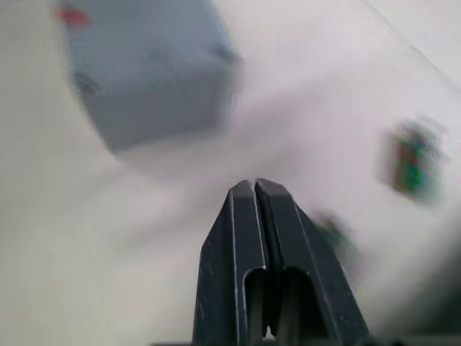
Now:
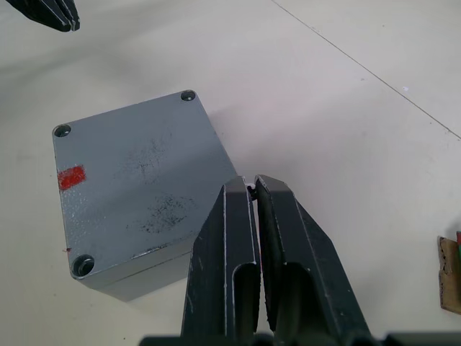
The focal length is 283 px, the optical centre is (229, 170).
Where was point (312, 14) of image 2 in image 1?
out of view
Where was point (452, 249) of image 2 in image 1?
[408, 155]
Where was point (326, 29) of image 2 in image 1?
out of view
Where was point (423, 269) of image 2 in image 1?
[383, 167]
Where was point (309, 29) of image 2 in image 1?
out of view
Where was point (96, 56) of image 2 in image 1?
out of view
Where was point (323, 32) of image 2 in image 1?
out of view
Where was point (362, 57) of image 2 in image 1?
out of view
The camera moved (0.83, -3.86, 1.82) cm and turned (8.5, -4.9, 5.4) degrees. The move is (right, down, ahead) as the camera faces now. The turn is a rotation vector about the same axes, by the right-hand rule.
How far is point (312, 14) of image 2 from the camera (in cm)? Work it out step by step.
In image 1: out of view, so can't triangulate
Depth ≈ 29.4 cm
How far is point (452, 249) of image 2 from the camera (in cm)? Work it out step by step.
In image 1: (408, 155)
Lens distortion: small
Corrected for the turn = (408, 155) rotated by (-8.5, 4.9, -5.4) degrees = (443, 178)
Disparity in y = 178 - 249 = -71 px
Pixels from centre = 178 - 170 = 8 px
Depth = (focal length × move down - pixels from centre × move ahead) / disparity = (283 × (-3.86) - 8 × 1.82) / (-71) = (-1092.38 - 14.56) / (-71) = -1106.94 / (-71) = 15.6 cm
